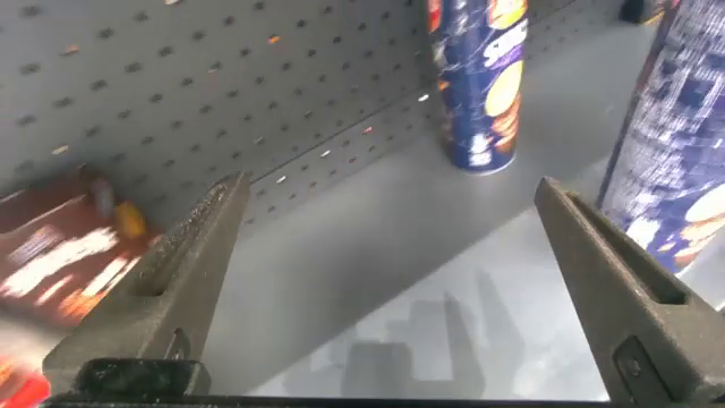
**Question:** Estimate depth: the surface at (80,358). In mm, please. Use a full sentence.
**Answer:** The camera is separated from the surface at (80,358) by 62mm.

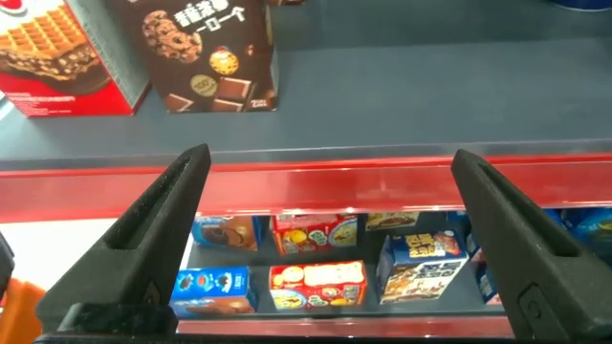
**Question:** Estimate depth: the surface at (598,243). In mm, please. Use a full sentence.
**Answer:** The camera is separated from the surface at (598,243) by 482mm.

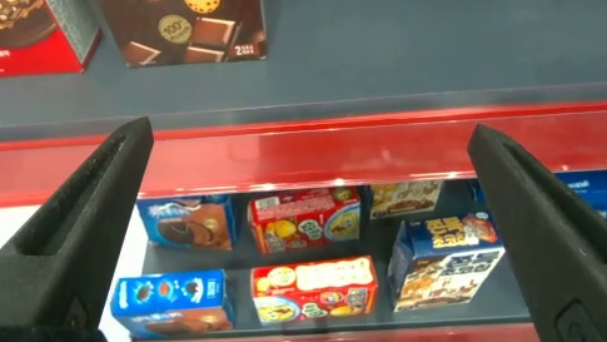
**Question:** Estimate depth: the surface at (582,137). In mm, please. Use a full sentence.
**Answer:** The camera is separated from the surface at (582,137) by 227mm.

